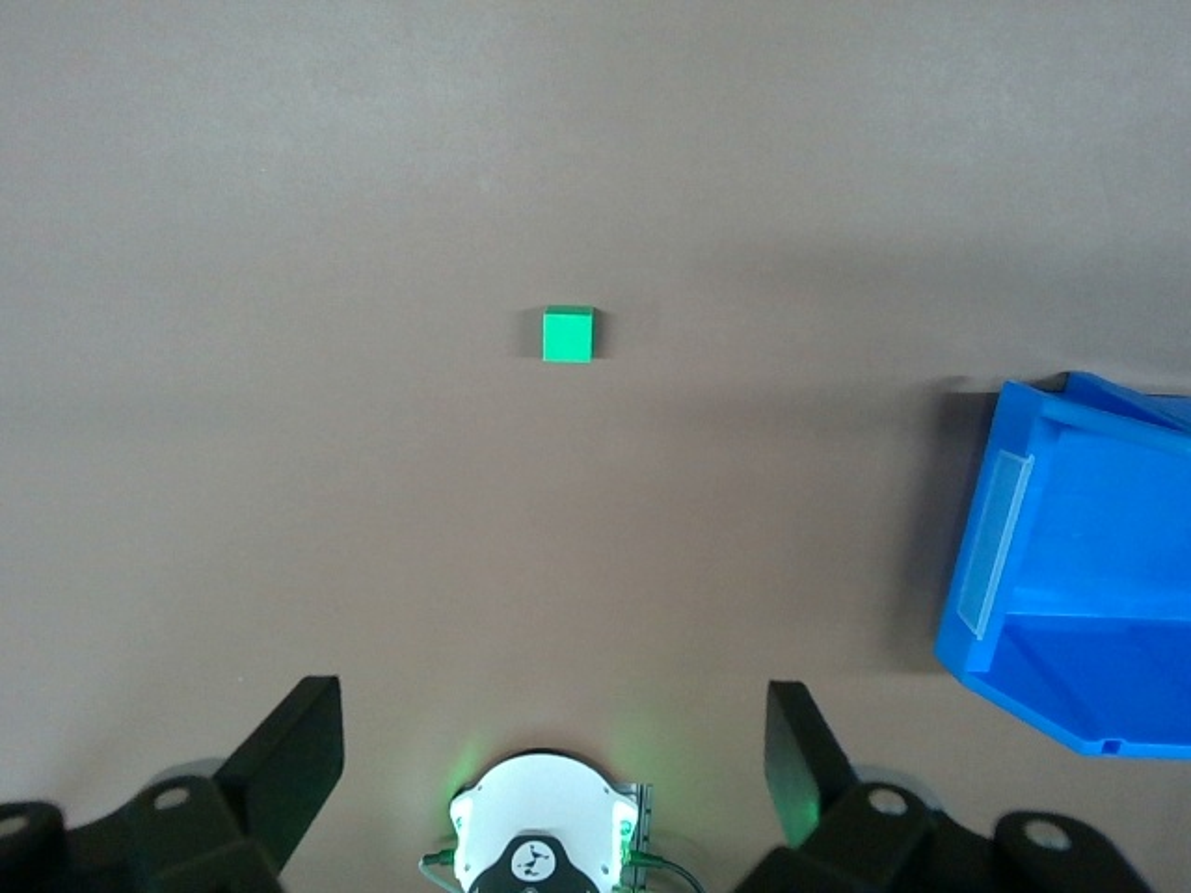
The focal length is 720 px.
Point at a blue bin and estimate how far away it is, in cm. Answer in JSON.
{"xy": [1065, 624], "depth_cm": 61.4}
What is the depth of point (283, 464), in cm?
58.7
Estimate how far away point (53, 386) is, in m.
0.57
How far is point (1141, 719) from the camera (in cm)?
52.1
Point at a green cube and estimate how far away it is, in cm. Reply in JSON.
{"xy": [568, 326], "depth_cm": 51.1}
